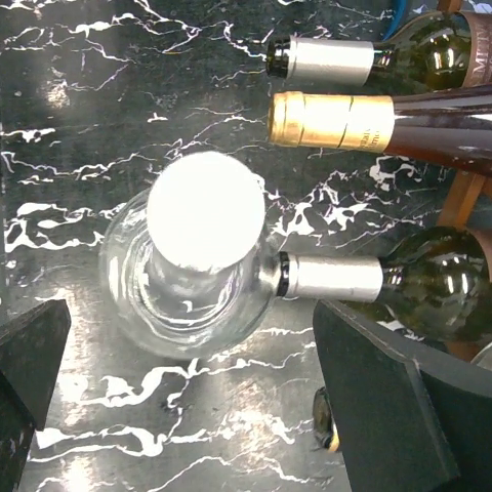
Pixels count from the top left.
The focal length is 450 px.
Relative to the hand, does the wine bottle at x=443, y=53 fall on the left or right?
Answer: Pretty sure it's right.
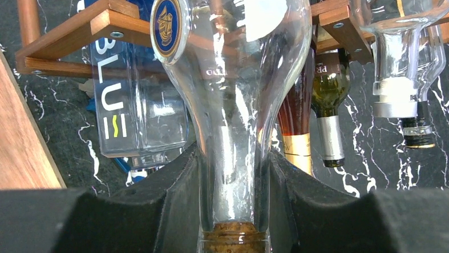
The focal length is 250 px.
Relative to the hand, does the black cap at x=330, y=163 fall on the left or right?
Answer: Pretty sure it's right.
